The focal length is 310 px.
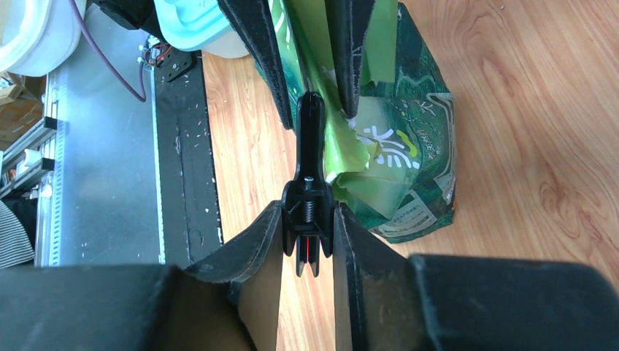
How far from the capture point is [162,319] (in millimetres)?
35

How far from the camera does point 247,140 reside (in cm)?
43.3

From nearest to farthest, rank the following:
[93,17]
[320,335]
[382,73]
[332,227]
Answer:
[332,227] → [382,73] → [320,335] → [93,17]

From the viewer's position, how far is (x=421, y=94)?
22.7cm

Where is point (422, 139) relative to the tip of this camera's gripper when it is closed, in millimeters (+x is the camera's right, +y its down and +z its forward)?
(76, -39, 39)

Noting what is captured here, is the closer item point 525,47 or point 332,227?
point 332,227

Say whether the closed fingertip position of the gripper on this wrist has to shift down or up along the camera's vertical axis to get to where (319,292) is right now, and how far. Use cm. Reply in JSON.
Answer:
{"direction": "down", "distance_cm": 11.1}

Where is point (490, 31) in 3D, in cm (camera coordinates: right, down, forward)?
(17.5, -13.4, 29.4)

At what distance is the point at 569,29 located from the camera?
0.858ft

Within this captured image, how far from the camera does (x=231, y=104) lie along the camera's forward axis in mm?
463

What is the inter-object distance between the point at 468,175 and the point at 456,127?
4.7cm

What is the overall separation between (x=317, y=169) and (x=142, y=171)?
50.1 centimetres

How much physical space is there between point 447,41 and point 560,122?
12.8 cm

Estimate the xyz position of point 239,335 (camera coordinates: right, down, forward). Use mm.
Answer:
(-14, 33, 63)

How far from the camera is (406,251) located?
0.986ft

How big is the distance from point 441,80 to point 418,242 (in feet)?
0.48

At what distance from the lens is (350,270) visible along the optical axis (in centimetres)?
7.5

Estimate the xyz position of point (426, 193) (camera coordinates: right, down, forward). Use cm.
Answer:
(8.3, 1.4, 21.6)

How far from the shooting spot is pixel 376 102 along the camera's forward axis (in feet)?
0.64

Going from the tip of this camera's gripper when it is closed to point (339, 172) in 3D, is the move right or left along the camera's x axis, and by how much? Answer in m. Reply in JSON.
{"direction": "right", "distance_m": 0.020}

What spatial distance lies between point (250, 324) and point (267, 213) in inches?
2.43

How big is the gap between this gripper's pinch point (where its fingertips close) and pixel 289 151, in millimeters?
249

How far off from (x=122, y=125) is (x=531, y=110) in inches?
25.75

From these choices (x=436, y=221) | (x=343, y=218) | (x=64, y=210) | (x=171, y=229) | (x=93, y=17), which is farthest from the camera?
(x=93, y=17)

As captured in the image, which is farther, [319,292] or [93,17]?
[93,17]

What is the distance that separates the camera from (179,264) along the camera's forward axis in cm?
45.5

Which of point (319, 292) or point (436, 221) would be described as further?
point (319, 292)
